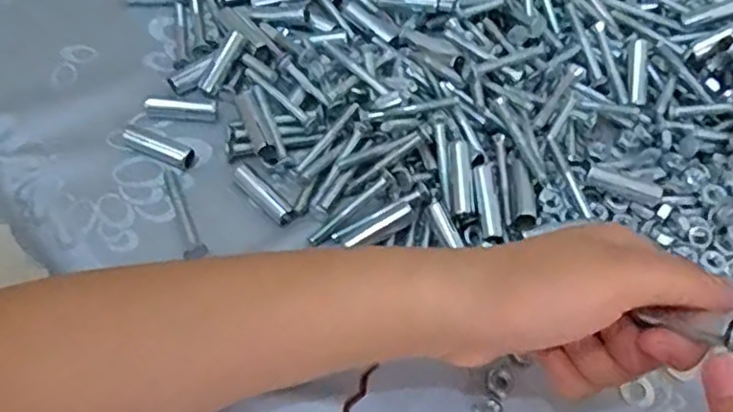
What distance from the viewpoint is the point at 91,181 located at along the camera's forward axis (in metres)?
0.354

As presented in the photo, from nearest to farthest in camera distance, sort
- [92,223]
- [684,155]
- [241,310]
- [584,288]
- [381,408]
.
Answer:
[584,288]
[241,310]
[381,408]
[92,223]
[684,155]

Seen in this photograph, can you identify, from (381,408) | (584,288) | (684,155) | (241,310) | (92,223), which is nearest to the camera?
(584,288)

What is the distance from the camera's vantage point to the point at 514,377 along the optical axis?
0.316 meters

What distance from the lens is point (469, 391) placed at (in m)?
0.311

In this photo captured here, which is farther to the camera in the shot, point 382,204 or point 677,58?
point 677,58

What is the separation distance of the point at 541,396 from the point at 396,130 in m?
0.156

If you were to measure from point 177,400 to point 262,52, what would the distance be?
21.8cm

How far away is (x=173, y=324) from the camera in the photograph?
0.262 meters

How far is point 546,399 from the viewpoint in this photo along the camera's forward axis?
1.026ft

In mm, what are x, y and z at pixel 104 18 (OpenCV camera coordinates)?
(-163, -116, 412)

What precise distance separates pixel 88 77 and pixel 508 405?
11.56 inches

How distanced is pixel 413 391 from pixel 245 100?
0.604ft

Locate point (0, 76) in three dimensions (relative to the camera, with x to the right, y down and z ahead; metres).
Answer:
(-0.212, -0.075, 0.385)

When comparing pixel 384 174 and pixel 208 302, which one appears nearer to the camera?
pixel 208 302

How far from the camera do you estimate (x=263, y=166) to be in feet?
1.211

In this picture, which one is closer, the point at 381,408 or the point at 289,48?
the point at 381,408

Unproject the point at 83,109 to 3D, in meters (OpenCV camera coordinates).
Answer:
(-0.160, -0.055, 0.376)

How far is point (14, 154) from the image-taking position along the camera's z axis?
0.355m

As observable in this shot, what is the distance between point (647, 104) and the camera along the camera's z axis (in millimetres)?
397

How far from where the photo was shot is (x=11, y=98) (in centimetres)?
37.6

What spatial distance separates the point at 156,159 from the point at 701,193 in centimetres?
30.3

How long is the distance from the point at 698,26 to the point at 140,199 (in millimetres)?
345
